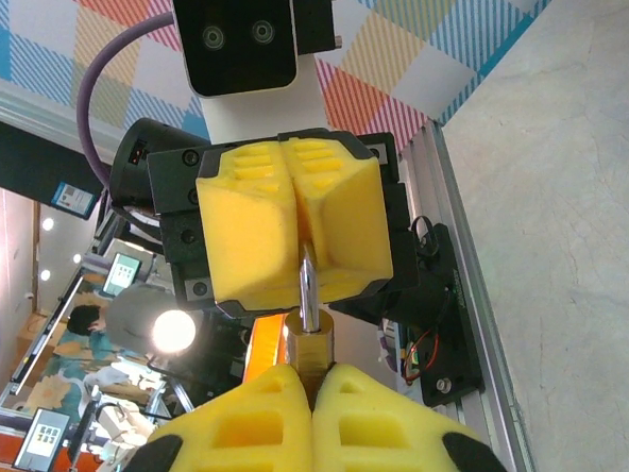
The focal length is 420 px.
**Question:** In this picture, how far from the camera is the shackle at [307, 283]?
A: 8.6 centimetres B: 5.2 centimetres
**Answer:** A: 8.6 centimetres

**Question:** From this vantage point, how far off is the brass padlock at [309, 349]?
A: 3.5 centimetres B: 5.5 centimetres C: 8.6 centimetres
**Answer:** C: 8.6 centimetres

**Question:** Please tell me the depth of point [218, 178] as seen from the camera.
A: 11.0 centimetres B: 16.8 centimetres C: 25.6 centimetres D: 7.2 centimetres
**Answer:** A: 11.0 centimetres

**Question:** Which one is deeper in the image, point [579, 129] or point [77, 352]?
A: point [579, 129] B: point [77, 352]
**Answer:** B: point [77, 352]

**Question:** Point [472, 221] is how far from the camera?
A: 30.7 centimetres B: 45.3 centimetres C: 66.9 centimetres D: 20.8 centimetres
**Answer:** B: 45.3 centimetres

